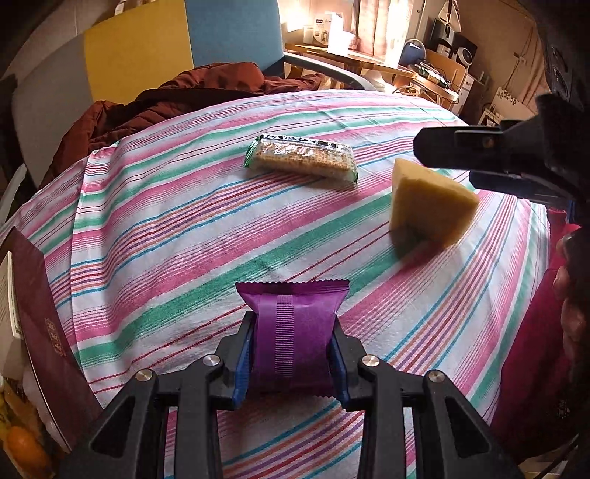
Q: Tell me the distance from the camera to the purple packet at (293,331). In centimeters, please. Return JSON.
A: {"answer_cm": 8.8}
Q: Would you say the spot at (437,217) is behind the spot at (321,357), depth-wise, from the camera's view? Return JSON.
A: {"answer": true}
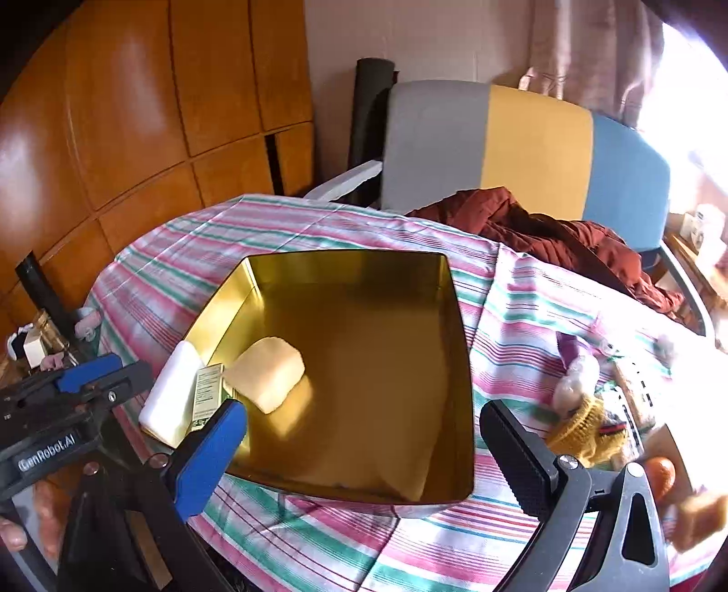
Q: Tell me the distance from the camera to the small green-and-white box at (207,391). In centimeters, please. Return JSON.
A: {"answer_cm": 21.7}
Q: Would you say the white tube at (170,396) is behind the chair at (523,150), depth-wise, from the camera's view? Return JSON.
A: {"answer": false}
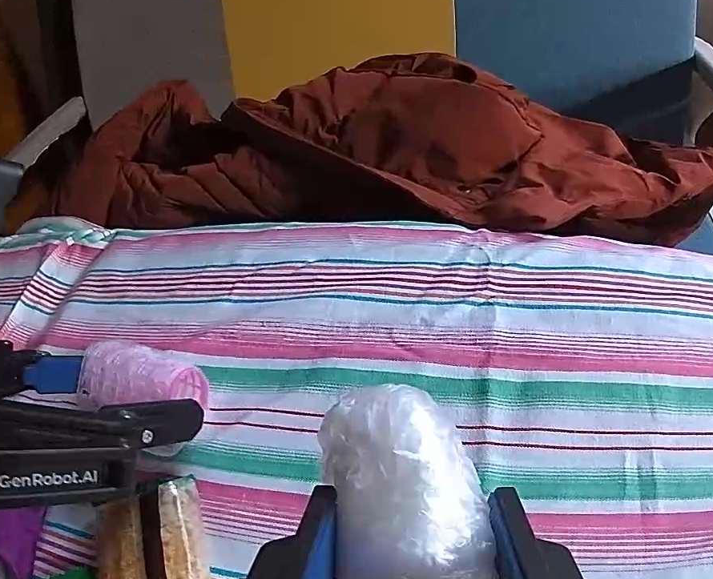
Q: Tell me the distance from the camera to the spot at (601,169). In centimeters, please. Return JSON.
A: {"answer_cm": 34.4}
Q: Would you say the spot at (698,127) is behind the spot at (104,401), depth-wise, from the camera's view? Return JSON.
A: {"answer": true}
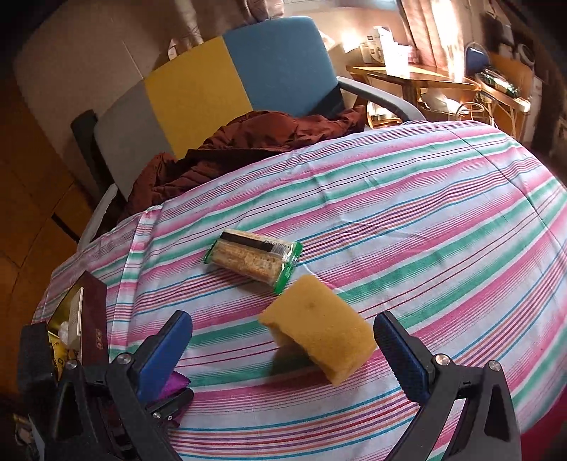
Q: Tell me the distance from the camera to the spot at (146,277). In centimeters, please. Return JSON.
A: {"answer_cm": 27.3}
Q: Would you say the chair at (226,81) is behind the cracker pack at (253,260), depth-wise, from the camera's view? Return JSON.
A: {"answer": true}
